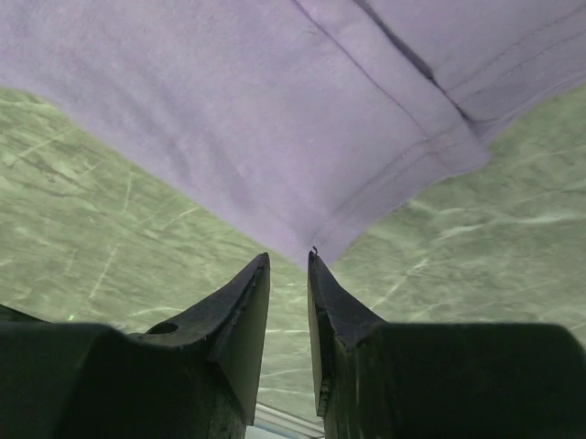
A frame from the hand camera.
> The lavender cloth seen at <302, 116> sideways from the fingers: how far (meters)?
right 0.006 meters
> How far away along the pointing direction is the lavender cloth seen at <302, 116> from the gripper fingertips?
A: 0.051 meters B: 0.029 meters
A
